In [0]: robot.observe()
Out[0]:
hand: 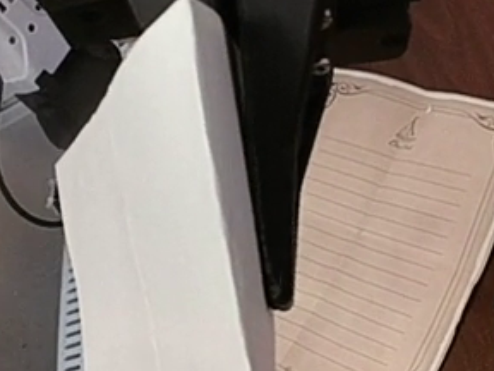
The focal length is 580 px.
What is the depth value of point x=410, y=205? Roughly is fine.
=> 404 mm from the camera.
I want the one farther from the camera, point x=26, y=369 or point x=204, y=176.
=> Point x=26, y=369 is farther.
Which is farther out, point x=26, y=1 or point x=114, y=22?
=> The farther one is point x=26, y=1.
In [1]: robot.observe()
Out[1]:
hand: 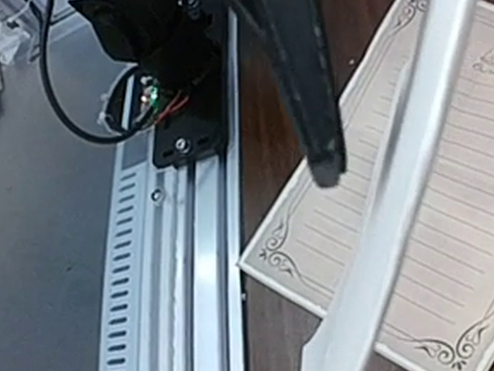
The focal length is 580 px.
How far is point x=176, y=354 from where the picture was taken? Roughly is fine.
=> 403 mm, roughly.
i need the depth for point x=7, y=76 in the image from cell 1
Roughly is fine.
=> 723 mm from the camera.
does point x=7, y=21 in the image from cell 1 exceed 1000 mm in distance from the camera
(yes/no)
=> No.
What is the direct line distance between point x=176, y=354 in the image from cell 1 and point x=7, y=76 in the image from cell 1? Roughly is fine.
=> Roughly 493 mm in a straight line.
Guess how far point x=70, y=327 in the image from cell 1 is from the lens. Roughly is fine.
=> I'd estimate 464 mm.
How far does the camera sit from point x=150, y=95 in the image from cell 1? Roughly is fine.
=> Depth: 553 mm.
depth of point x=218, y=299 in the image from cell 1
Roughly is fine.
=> 408 mm, roughly.
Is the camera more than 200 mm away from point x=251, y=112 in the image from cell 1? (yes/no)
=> Yes.
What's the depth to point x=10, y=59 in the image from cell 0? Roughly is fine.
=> I'd estimate 416 mm.
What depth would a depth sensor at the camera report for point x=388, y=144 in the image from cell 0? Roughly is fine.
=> Close to 436 mm.
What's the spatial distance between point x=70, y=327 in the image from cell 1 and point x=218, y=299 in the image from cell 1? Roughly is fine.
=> About 144 mm, straight-line.
